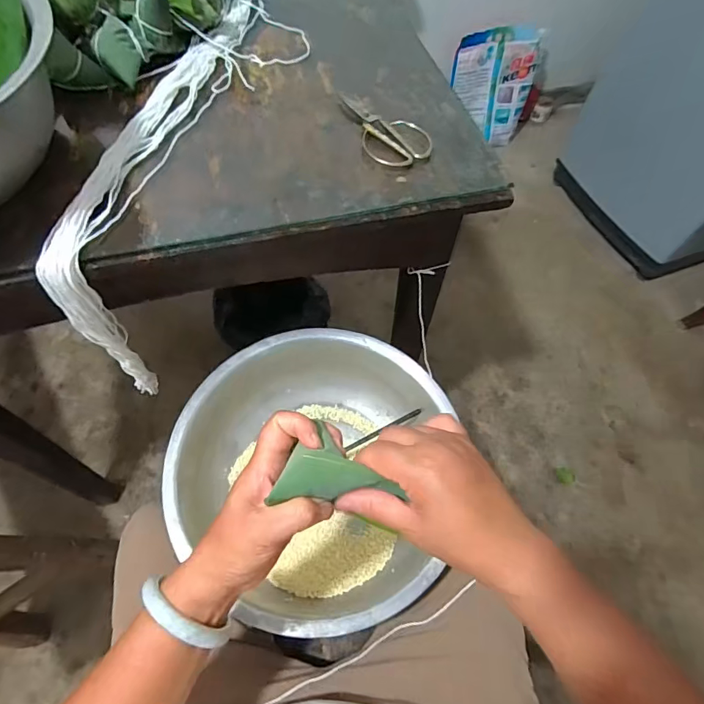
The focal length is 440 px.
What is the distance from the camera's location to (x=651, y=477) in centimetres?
116.1

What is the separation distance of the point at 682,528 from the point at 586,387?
0.400 metres

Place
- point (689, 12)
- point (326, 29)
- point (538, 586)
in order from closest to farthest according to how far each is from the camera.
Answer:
point (538, 586) < point (326, 29) < point (689, 12)

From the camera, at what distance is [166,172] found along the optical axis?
46.9 centimetres

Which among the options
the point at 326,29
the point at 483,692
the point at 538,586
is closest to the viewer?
the point at 538,586

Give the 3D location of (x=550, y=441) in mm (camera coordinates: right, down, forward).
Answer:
(532, 240, 1181)

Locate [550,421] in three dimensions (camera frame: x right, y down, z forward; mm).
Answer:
(549, 192, 1220)

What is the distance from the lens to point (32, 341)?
122.7cm

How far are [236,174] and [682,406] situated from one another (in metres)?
1.380

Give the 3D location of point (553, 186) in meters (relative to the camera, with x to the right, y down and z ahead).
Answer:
(0.744, -0.611, 1.622)

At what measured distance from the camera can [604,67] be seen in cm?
140.1

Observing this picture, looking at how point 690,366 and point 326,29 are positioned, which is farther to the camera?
point 690,366

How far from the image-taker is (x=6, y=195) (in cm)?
42.3

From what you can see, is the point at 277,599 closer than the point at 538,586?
No

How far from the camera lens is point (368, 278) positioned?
1348 mm

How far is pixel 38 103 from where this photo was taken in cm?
41.5

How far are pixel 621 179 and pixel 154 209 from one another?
5.078 feet

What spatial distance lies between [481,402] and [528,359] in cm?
18.4

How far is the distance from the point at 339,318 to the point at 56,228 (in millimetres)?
1003

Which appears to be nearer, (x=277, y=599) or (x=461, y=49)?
(x=277, y=599)

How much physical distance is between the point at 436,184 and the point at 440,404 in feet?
0.882

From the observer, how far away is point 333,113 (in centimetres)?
53.3

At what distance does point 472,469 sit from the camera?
11.83 inches
